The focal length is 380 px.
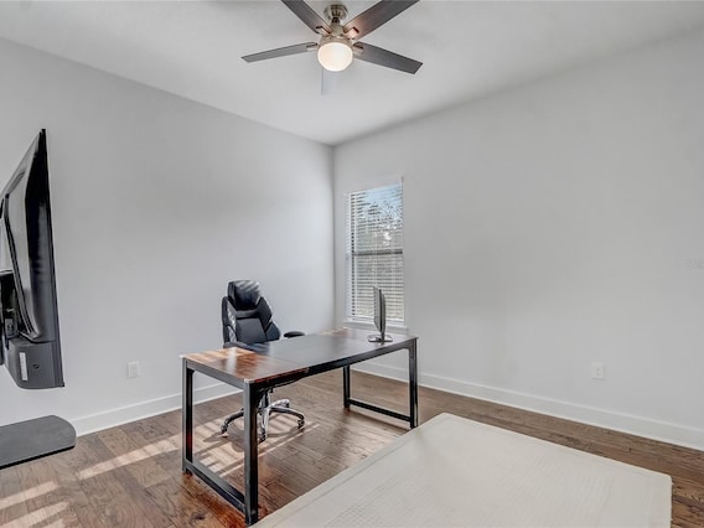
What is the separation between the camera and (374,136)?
14.8 feet

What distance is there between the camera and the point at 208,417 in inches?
124

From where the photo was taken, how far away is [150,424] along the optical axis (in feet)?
9.69

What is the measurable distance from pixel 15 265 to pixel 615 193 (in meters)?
3.50

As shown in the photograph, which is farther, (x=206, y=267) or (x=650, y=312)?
(x=206, y=267)

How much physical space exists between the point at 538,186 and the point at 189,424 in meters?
3.20

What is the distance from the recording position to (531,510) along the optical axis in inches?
71.4

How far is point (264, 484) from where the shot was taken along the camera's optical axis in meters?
2.15

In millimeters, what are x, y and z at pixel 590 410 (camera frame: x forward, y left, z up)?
(3033, -1833, -1133)

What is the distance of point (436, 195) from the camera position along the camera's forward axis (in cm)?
396

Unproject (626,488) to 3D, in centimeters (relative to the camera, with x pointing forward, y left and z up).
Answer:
(203, -141, -116)

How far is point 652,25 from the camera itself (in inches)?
103

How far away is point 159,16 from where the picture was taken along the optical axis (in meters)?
2.31

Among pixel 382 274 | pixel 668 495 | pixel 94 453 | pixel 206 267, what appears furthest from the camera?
pixel 382 274

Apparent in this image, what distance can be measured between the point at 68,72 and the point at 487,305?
154 inches

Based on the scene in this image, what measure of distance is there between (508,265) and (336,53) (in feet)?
7.60

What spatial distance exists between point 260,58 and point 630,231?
9.34ft

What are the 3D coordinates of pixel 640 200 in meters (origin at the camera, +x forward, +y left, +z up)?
(2.85, -2.07, 0.46)

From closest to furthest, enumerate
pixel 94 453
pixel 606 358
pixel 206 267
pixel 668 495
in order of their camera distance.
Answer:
pixel 668 495, pixel 94 453, pixel 606 358, pixel 206 267

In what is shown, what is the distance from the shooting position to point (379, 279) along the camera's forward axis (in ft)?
14.8

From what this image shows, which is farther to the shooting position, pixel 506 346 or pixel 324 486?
pixel 506 346

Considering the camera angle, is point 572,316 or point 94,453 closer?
point 94,453

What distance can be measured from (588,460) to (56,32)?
431 cm
